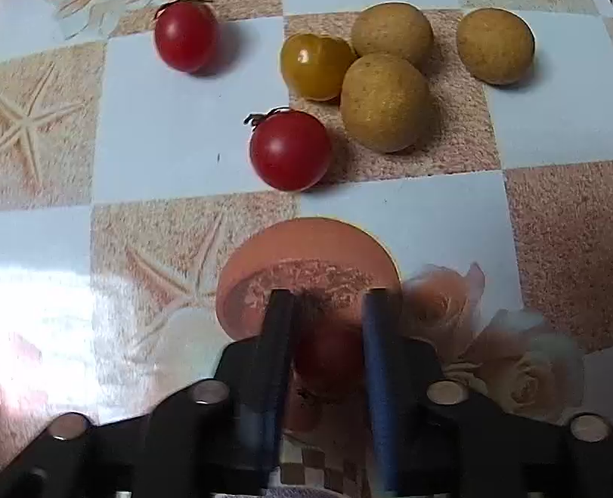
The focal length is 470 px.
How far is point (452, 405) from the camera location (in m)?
0.079

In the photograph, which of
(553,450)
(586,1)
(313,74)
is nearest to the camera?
(553,450)

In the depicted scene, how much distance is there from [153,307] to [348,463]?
0.072 metres

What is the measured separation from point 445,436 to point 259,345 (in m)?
0.043

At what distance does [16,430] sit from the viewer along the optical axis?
127 mm

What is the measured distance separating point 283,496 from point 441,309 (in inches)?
2.86

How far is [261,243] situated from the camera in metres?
0.136

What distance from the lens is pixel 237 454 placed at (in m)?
0.075

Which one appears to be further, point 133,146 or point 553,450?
point 133,146

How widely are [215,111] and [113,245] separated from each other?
0.054m

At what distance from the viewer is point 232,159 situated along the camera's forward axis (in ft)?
0.459

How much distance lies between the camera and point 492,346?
12.9 cm

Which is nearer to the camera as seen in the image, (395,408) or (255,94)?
(395,408)

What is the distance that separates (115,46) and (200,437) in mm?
138

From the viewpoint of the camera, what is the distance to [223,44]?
0.480 ft

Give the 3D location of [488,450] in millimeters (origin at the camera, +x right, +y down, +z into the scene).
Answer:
(29, 34, 67)

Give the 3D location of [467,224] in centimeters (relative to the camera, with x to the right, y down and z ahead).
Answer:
(4.9, -0.7, 13.5)

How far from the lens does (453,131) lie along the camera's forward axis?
5.51 inches

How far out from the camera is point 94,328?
0.435 ft

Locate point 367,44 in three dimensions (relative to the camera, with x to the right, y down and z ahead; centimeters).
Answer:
(1.8, -6.0, 12.7)

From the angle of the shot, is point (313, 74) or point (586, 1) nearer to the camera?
point (313, 74)

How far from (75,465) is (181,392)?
0.084ft

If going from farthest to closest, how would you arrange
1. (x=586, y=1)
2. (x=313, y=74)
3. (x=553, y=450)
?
(x=586, y=1)
(x=313, y=74)
(x=553, y=450)
